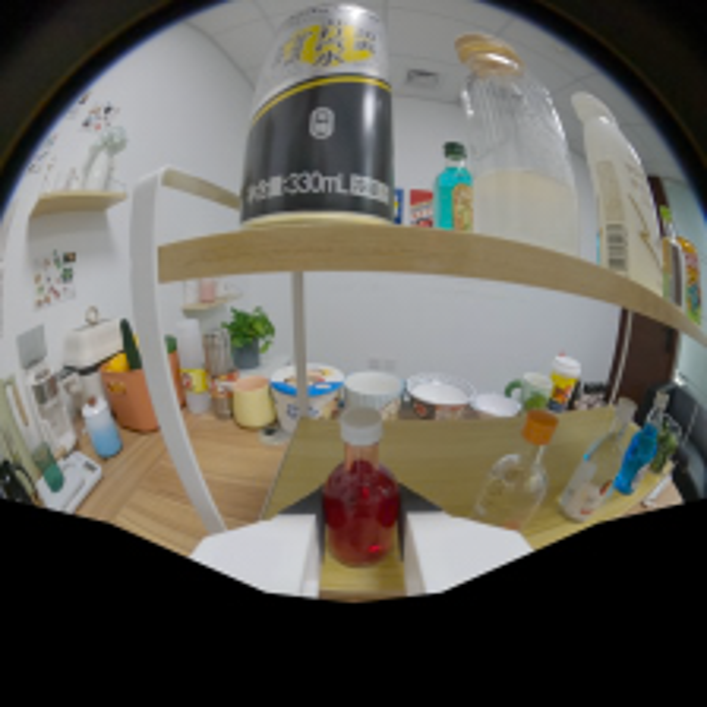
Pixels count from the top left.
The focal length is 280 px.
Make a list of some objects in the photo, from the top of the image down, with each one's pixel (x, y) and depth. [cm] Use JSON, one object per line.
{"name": "green liquid bottle", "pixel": [456, 184], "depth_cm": 16.1}
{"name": "green potted plant", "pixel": [250, 332], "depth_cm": 122.4}
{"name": "white plastic bottle", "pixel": [190, 348], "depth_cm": 51.6}
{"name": "orange storage bin", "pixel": [127, 392], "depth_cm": 41.5}
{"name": "white instant noodle bowl", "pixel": [323, 399], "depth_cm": 49.3}
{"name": "yellow cup", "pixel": [254, 405], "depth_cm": 51.3}
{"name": "clear bottle orange cap", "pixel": [538, 430], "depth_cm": 10.5}
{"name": "clear glass jar", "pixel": [516, 484], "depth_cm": 11.1}

